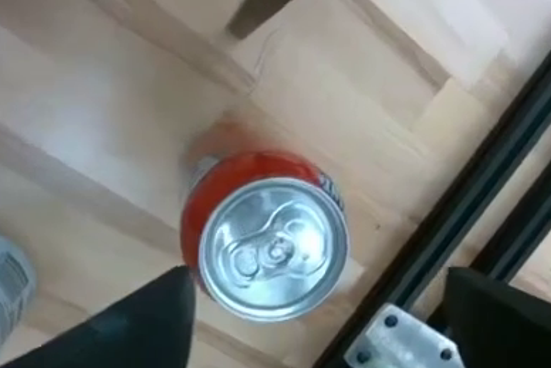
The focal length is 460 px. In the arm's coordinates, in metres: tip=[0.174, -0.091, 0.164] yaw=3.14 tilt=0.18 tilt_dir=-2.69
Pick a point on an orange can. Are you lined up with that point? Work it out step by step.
Orange can: at (264, 229)
Going straight down, the gripper lands at: (296, 223)
Offset right in the picture ≈ -0.011 m
Offset up in the picture ≈ -0.002 m
Picture right, in the arm's axes = (cos(yaw), sin(yaw)) = (cos(3.14), sin(3.14)) = (-1.000, 0.002)
Picture up, in the arm's axes = (-sin(yaw), cos(yaw)) = (-0.002, -1.000)
Move = offset right × picture right + offset up × picture up = -0.011 × (-1.000, 0.002) + (-0.002) × (-0.002, -1.000) = (0.011, 0.002) m
Target = tip + move = (0.174, -0.091) + (0.011, 0.002) = (0.185, -0.089) m
Length of the move = √(0.011² + 0.002²) = 0.011 m
Lined up (within 0.02 m)? 0.011 < 0.02, so yes
